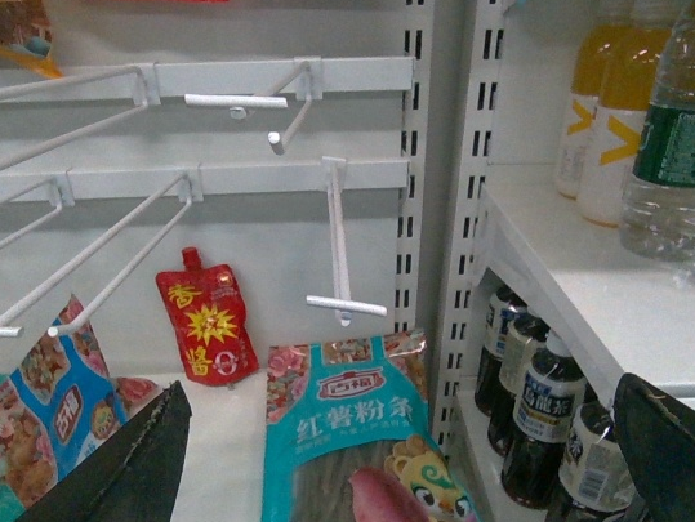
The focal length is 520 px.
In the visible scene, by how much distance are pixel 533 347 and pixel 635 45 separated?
272mm

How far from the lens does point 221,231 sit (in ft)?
1.903

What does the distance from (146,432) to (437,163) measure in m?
0.548

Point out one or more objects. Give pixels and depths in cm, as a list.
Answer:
- teal packet (366, 474): 45.1 cm
- red pouch (209, 325): 61.6 cm

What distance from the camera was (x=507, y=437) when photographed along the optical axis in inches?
22.80

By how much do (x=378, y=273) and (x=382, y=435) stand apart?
20.5 cm

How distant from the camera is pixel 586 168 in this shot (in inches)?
18.29

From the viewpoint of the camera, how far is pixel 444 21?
521 millimetres

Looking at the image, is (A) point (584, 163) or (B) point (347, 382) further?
(B) point (347, 382)

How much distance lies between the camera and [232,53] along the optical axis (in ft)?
1.605

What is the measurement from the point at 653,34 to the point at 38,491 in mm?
544

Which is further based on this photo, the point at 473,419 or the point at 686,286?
the point at 473,419

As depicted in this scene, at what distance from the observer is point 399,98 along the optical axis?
20.86 inches

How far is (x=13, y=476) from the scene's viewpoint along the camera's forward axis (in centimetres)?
30.5

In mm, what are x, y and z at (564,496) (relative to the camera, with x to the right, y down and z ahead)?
(189, 207, 435)

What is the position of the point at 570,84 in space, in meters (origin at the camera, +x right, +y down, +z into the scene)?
(0.225, -0.178, 0.528)

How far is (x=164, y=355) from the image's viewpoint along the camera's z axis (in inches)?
25.83

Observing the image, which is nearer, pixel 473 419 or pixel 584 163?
pixel 584 163
